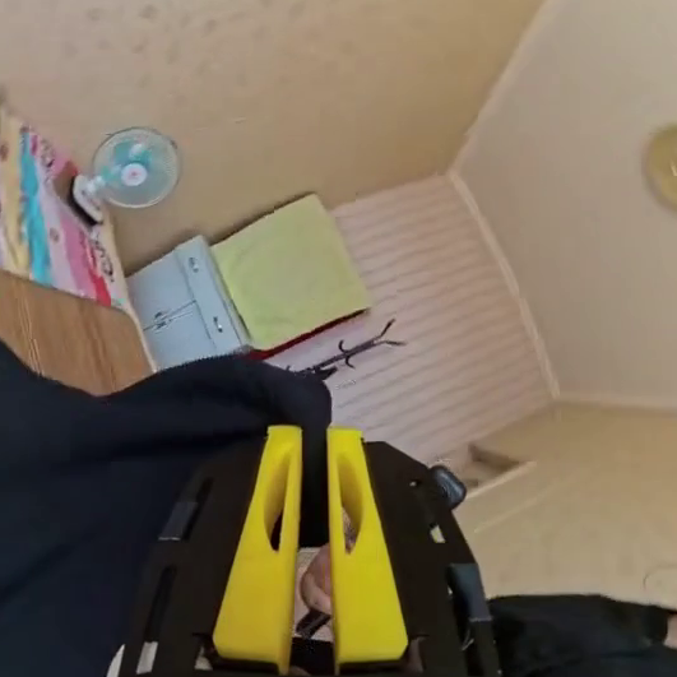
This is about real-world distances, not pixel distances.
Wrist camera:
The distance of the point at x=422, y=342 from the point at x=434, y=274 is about 0.6 meters.
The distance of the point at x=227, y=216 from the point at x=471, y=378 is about 2.1 meters.
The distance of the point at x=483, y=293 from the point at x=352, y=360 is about 1.2 meters.
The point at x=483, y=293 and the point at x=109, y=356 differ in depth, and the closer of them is the point at x=109, y=356.
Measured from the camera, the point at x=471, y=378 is 2.7 meters away.
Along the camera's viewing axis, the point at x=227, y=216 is 2.4 meters out.
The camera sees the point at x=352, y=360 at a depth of 2.6 meters.
